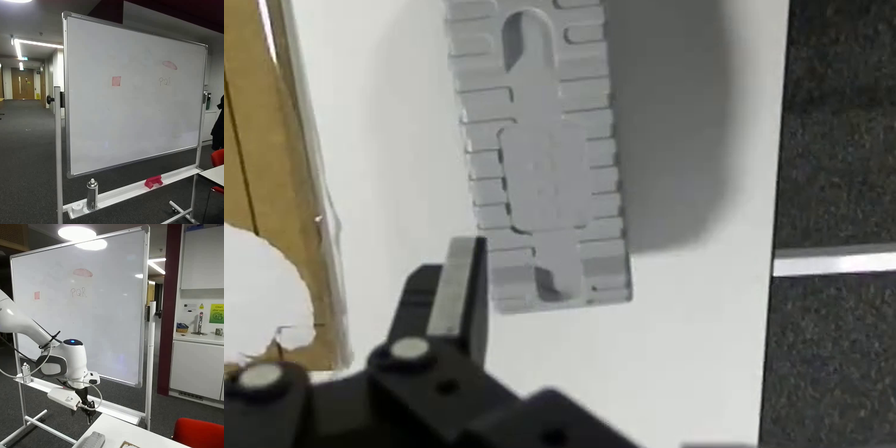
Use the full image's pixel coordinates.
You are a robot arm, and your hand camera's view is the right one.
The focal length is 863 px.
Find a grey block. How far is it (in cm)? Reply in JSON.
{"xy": [544, 135], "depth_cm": 27.9}
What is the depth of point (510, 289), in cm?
30.7
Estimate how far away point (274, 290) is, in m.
0.370
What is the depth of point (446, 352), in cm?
11.7
